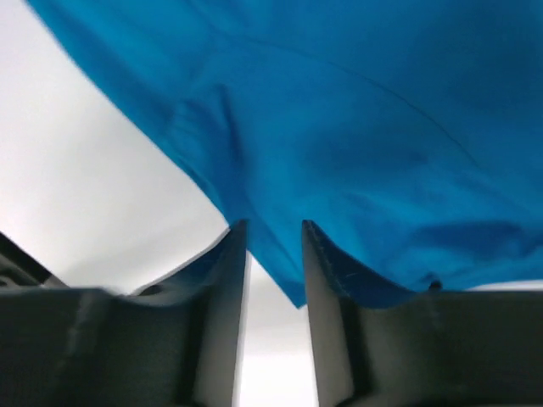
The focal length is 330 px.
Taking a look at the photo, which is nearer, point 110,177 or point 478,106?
point 478,106

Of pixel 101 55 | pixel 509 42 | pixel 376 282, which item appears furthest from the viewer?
pixel 101 55

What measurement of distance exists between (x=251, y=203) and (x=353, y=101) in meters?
0.097

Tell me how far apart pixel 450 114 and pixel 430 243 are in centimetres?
9.1

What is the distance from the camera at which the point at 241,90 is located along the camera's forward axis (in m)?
0.183

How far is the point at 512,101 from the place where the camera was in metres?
0.160

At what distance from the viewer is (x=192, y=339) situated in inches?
2.85

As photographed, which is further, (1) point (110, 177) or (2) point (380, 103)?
(1) point (110, 177)

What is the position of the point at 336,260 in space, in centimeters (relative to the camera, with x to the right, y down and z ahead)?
(1.8, 1.6, 9.8)

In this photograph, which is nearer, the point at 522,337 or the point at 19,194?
the point at 522,337

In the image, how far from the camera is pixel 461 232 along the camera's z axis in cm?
21.2

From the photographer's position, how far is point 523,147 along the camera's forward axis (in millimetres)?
173

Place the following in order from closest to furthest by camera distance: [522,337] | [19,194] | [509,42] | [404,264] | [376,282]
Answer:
[522,337], [376,282], [509,42], [404,264], [19,194]

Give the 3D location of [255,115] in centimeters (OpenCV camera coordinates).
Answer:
(-1.1, -5.2, 19.1)

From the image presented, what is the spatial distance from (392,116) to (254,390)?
40.4cm

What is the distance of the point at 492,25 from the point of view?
14.3cm

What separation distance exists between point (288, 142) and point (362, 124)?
0.145 ft

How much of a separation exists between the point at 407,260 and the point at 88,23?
246mm

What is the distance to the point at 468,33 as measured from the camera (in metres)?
0.146

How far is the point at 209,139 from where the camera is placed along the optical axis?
20.8 cm

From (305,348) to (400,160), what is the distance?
23.2 centimetres

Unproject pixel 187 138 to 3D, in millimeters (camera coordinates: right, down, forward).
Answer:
(-55, -42, 209)

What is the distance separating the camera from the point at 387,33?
0.151 metres
